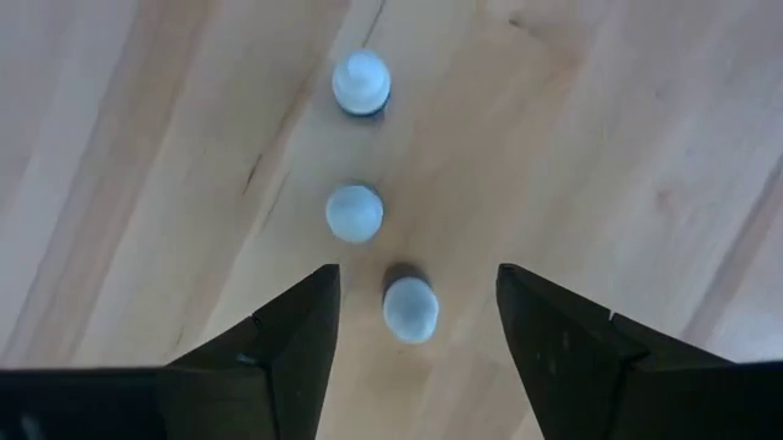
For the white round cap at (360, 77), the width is 1.7 centimetres.
